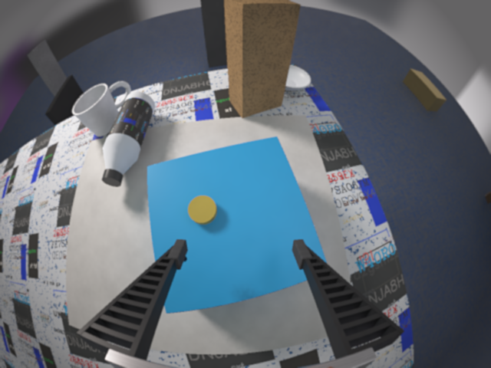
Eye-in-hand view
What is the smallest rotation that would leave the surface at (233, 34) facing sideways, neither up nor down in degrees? 0°
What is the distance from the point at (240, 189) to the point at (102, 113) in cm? 28.8 cm
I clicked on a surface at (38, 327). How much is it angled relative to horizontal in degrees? 0°
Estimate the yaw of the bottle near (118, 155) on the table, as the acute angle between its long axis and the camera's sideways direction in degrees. 89°
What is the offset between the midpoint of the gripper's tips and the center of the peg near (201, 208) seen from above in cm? 4.6 cm
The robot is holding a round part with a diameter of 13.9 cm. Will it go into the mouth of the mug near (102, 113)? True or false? False
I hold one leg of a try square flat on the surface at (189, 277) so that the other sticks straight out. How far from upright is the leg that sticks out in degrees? 0°
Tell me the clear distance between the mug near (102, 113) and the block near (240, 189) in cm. 19.1 cm
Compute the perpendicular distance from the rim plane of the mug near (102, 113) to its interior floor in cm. 6.7 cm
